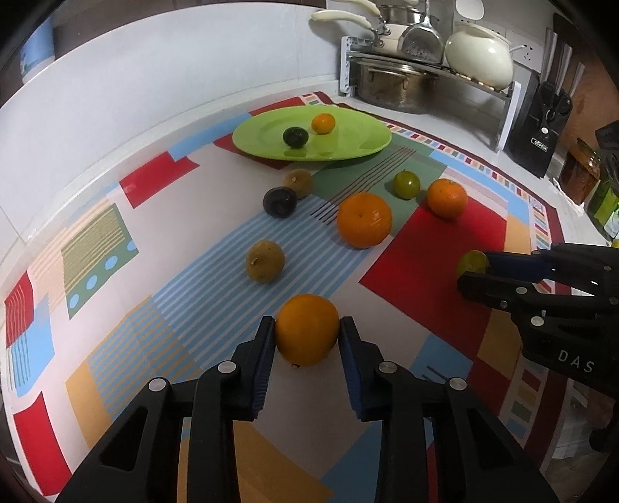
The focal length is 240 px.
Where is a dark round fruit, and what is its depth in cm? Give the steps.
Pixel: (278, 203)
Opposite edges: (264, 196), (295, 207)
Span in pixels = √((295 − 264)² + (207 − 196)²) = 33 px
Physical span ≈ 2.7 cm
Depth = focal length × physical span / span in pixels = 240 × 2.7 / 33 = 19.6 cm
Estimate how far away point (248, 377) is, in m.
0.073
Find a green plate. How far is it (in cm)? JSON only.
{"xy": [358, 135], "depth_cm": 30.0}
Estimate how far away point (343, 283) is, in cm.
16.1
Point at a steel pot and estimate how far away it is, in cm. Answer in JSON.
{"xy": [394, 86], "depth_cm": 38.0}
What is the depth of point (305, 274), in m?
0.166
